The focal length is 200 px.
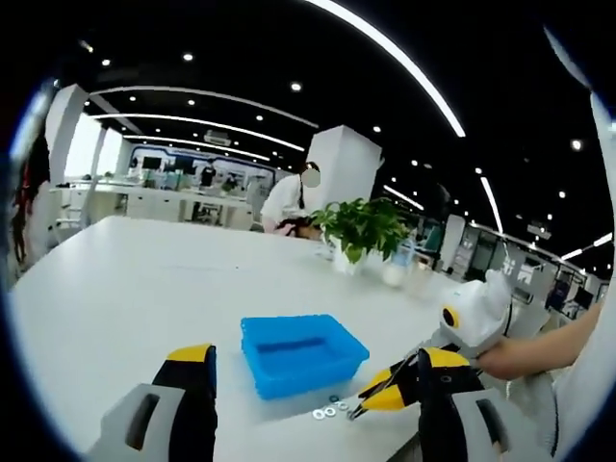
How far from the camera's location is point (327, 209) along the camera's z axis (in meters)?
0.882

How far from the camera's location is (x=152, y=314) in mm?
256

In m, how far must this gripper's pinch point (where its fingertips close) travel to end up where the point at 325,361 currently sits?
0.227

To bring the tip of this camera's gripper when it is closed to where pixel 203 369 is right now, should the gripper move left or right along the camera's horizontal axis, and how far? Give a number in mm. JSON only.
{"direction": "left", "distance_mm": 57}

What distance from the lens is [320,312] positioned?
47.1cm

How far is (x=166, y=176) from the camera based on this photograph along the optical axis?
3.731 metres

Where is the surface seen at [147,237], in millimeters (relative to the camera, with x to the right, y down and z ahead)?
(-650, -51, 563)

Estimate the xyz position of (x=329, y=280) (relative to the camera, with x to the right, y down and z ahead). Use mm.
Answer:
(36, 105, 706)

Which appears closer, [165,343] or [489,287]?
[489,287]

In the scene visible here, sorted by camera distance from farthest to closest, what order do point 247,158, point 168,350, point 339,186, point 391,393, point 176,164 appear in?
point 247,158 → point 176,164 → point 339,186 → point 168,350 → point 391,393

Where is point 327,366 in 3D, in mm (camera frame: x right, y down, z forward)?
(11, 150, 233)

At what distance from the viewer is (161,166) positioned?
363.5cm

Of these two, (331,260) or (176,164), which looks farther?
(176,164)

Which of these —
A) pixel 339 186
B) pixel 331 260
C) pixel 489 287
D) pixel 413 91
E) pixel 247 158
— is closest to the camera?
pixel 489 287

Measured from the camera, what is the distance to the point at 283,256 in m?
0.837

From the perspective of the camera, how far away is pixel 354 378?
10.96 inches

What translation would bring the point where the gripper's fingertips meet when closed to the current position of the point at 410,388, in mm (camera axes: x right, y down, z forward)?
(94, 88, 49)

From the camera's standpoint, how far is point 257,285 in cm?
51.8

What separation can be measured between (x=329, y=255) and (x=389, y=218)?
15.90 inches

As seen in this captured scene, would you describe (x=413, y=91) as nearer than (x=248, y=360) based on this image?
No

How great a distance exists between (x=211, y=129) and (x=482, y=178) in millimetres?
6335

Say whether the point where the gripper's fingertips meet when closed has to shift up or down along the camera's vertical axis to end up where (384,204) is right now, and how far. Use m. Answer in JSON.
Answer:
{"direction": "up", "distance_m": 0.245}

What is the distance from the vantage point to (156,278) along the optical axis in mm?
362

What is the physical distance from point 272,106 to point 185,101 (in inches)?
76.98

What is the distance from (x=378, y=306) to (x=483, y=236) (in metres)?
5.541

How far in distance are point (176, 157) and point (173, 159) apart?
9.1 centimetres

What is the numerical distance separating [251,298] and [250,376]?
0.227 meters
